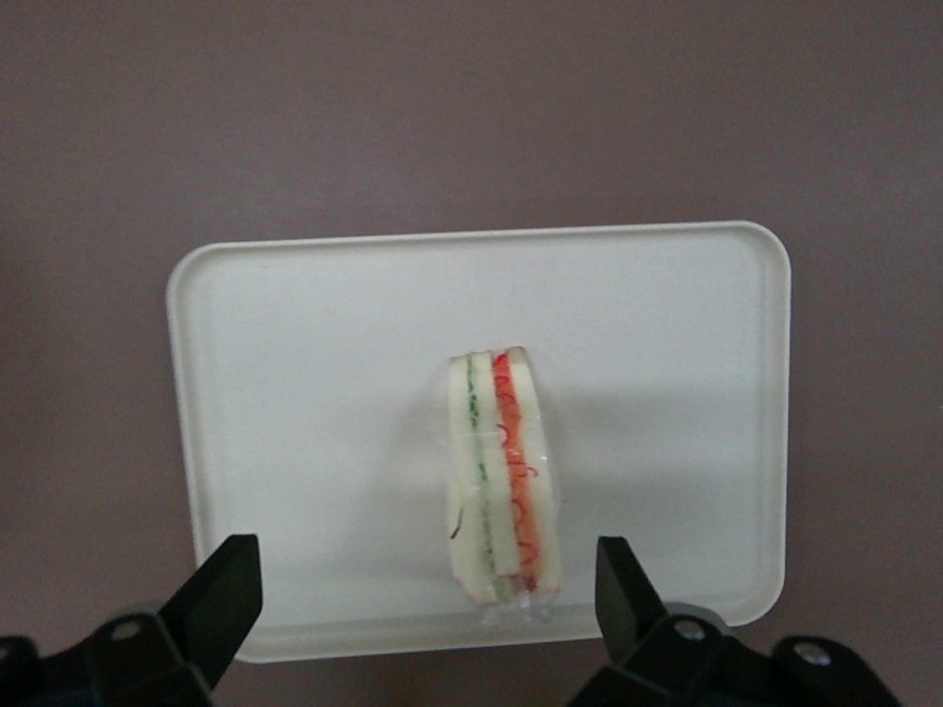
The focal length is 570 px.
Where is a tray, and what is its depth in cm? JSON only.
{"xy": [313, 345], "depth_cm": 35.3}
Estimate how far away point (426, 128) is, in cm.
34.3
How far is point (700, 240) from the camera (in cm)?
35.7
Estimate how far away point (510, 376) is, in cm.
34.2
